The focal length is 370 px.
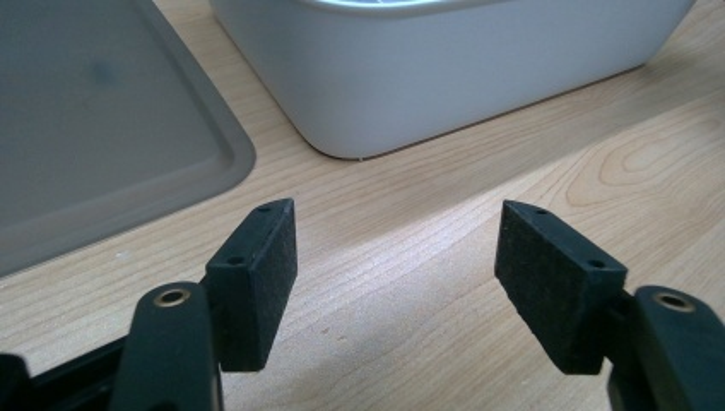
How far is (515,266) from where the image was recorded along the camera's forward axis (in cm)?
9.2

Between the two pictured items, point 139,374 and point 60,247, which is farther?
point 60,247

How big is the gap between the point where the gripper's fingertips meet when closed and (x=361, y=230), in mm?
50

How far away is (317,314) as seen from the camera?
0.135 meters

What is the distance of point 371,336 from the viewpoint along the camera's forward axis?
13.1cm

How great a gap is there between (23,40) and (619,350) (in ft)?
1.111

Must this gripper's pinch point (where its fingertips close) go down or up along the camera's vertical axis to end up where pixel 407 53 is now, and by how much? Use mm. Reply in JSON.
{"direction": "up", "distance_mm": 69}

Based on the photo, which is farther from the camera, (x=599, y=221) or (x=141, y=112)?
(x=141, y=112)

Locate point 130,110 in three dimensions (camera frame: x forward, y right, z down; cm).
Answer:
(20.0, -12.6, -5.2)

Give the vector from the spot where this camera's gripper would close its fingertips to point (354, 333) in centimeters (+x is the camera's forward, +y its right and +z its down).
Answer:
(1.8, -1.2, 3.8)

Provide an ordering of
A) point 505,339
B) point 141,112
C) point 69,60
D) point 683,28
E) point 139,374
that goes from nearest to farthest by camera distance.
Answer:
point 139,374
point 505,339
point 141,112
point 69,60
point 683,28

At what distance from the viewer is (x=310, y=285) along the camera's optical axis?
143 mm

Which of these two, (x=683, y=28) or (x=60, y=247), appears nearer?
(x=60, y=247)

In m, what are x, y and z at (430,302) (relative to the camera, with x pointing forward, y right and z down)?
(0.142, 0.026, 0.037)

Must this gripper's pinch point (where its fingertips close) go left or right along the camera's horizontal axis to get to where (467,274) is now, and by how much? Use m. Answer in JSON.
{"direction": "right", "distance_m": 0.033}

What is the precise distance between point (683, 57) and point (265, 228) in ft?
1.270

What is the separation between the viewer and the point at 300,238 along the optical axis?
6.15 inches

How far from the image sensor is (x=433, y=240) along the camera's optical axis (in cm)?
16.1

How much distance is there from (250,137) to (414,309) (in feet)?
0.403

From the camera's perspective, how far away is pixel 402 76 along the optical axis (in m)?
0.157

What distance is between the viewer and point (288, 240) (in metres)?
0.097

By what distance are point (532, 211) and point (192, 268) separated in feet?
0.400

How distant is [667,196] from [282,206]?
203 millimetres

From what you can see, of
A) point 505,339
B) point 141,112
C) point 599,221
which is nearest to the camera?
point 505,339

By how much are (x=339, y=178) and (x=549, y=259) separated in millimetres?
119

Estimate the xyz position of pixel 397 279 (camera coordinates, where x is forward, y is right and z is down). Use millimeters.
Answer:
(147, 14, 29)

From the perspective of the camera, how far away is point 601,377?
0.126 m
